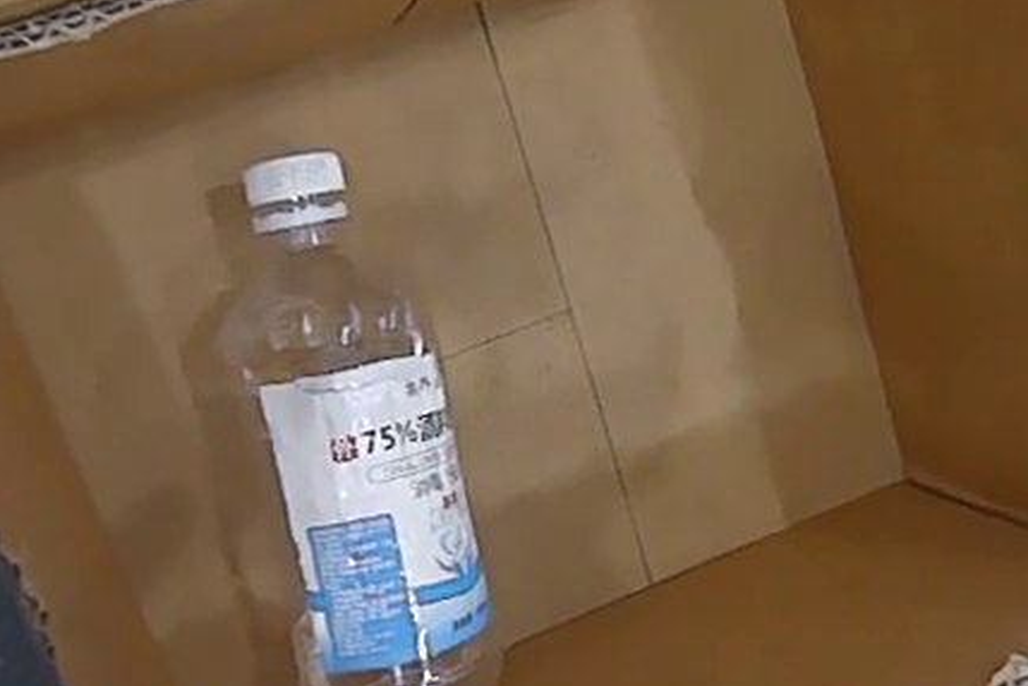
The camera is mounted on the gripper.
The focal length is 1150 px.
The true width of the blue-and-white label near (365, 442) is 5.3 cm.
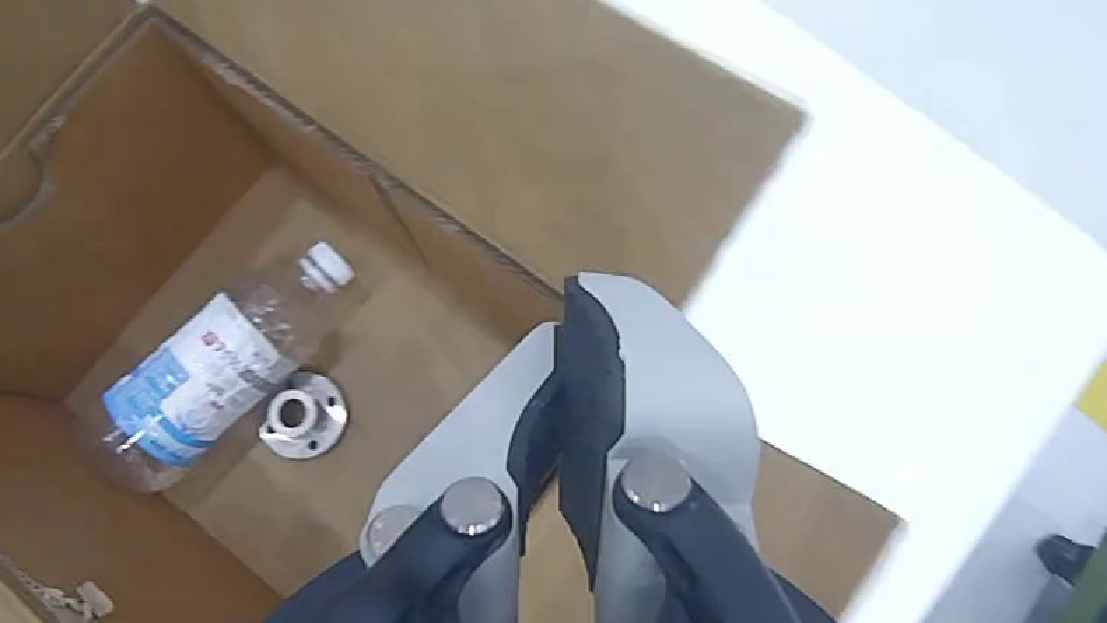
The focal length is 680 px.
The true width of the round metal flange near (308, 417) is 5.5 cm.
